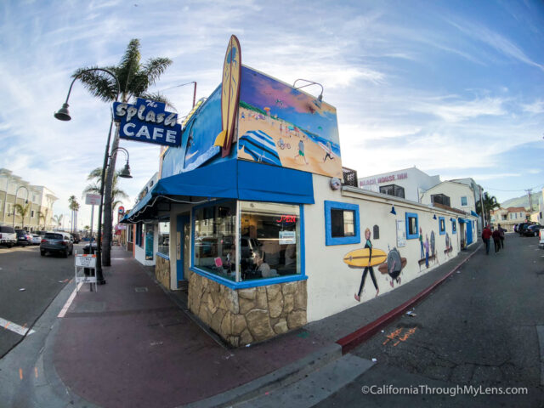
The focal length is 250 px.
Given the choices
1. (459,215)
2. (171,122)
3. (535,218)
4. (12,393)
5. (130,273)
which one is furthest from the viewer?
(535,218)

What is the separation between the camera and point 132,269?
12.8 meters

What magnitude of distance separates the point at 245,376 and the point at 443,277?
9472 mm

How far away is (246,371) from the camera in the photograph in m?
3.51

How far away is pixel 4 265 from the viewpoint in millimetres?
10992

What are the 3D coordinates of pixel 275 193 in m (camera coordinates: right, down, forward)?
(0.07, -0.21, 4.82)

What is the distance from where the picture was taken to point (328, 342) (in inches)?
171

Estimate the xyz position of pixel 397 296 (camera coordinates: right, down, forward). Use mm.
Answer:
(3617, 2661, 7180)

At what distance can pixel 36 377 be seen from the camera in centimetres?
338

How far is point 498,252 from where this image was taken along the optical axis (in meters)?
17.3

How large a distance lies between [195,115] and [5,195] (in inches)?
2182

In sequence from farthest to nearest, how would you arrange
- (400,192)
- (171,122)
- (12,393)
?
(400,192) > (171,122) > (12,393)

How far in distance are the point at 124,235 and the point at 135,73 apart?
2743 cm

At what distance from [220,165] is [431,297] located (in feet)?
24.4

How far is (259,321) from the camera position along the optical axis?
173 inches

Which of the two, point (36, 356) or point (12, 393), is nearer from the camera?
point (12, 393)

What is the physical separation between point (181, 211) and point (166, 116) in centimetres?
295

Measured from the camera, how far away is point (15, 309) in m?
5.73

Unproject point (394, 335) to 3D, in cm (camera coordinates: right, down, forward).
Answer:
(240, 257, 487)

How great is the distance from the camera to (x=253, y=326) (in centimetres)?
432

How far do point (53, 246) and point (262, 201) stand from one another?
17.8 m

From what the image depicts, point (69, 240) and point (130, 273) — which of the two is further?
point (69, 240)

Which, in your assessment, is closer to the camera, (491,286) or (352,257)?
(352,257)
